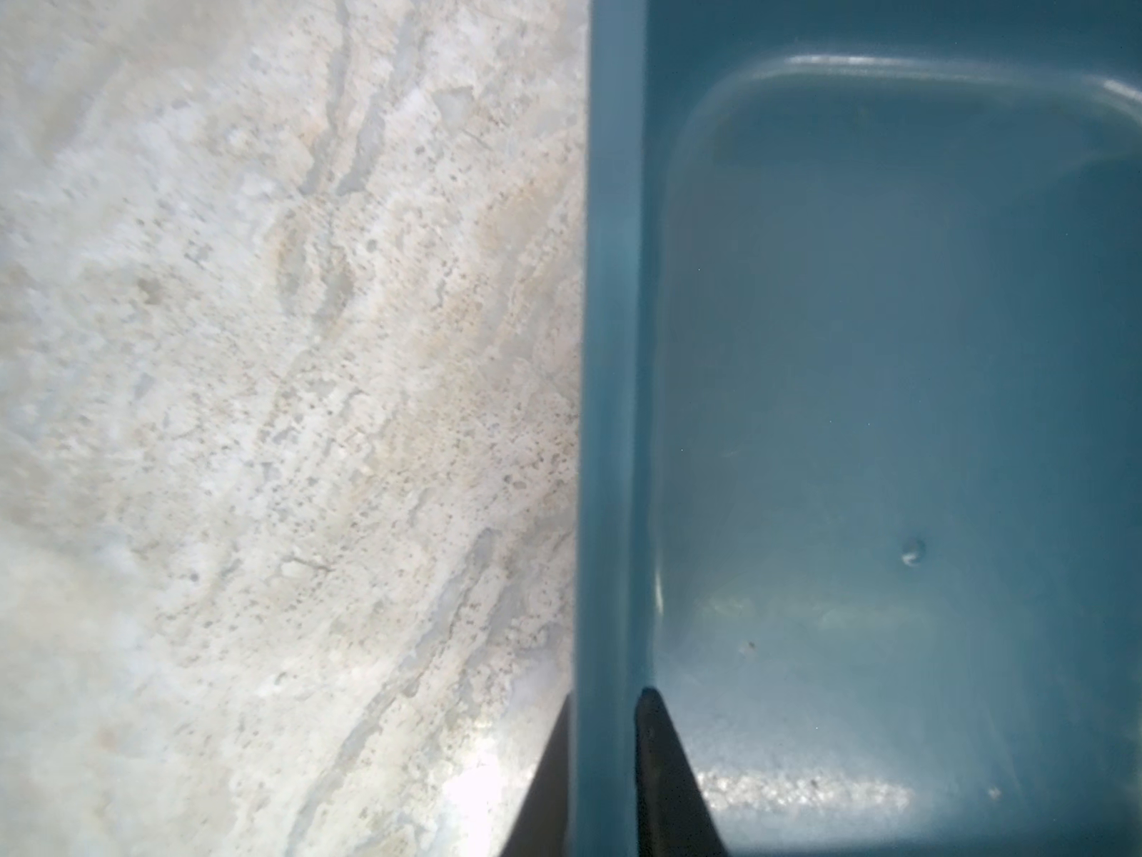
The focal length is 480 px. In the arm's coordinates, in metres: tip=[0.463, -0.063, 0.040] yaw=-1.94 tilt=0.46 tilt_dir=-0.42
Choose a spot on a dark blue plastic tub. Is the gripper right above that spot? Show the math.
Dark blue plastic tub: pixel (903, 371)
Going straight down, the gripper lands at: (609, 716)
Offset right in the picture ≈ 0.072 m
Offset up in the picture ≈ 0.066 m
Picture right, in the arm's axes = (cos(yaw), sin(yaw)) = (cos(-1.94), sin(-1.94)) = (-0.361, -0.933)
Picture up, in the arm's axes = (-sin(yaw), cos(yaw)) = (0.933, -0.361)
Move = offset right × picture right + offset up × picture up = 0.072 × (-0.361, -0.933) + 0.066 × (0.933, -0.361) = (0.036, -0.091) m
Target = tip + move = (0.463, -0.063) + (0.036, -0.091) = (0.499, -0.154) m
Length of the move = √(0.036² + (-0.091)²) = 0.098 m
Lined up (within 0.02 m)? 0.098 ≥ 0.02, so no
